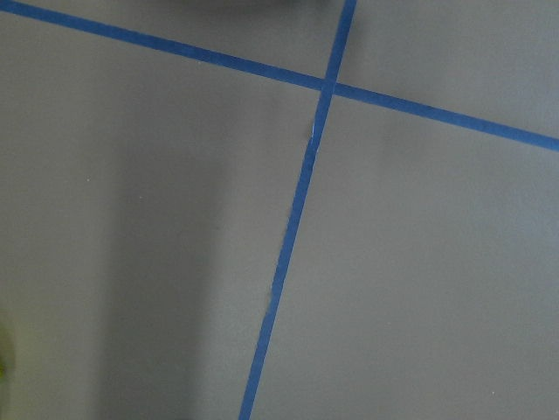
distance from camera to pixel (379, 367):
36.5 centimetres.
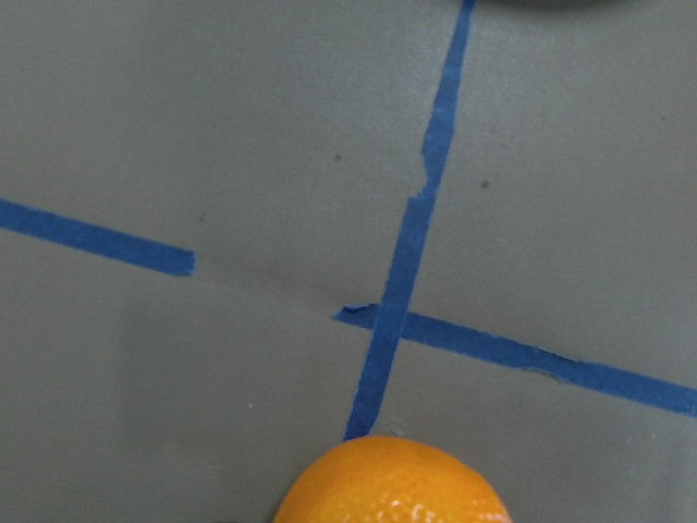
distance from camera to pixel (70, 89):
18.1 centimetres.
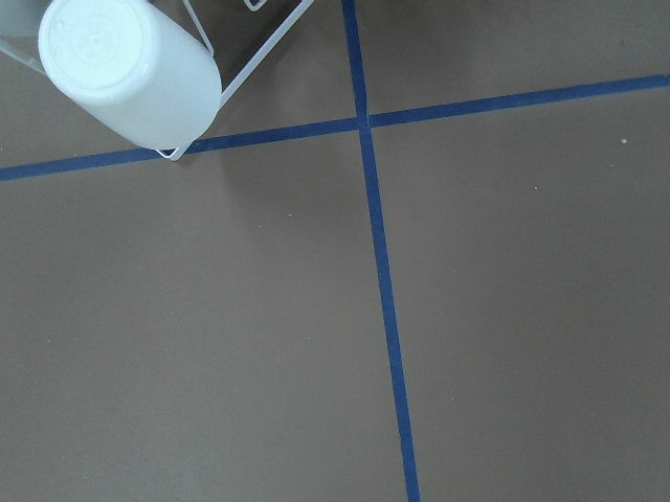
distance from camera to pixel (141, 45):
22.0 centimetres.
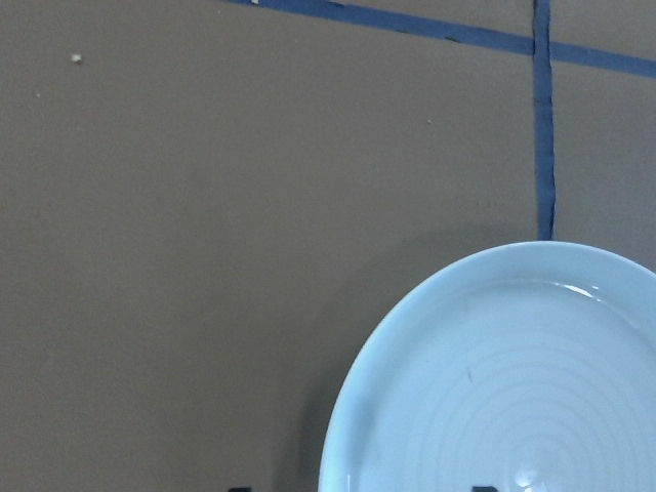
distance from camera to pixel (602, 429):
20.1 centimetres.
